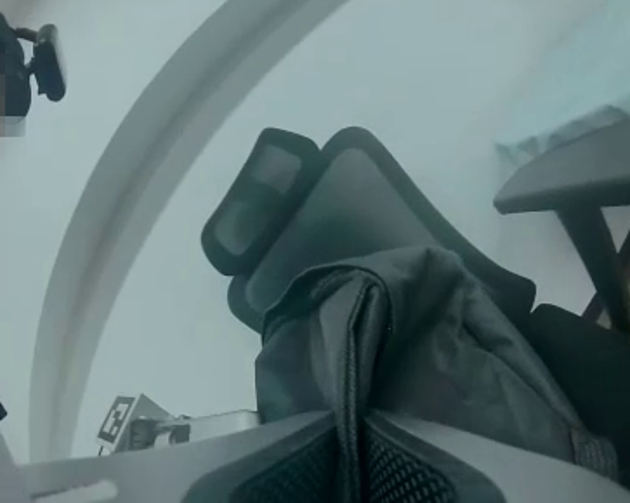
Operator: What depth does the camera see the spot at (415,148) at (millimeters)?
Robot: approximately 632 mm
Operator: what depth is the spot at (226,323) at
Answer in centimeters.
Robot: approximately 70.7 cm
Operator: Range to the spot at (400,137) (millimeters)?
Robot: approximately 639 mm
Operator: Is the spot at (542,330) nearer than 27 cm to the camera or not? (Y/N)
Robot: N
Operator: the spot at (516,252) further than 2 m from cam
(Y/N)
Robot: N
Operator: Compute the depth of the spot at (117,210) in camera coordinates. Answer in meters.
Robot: approximately 0.769 m
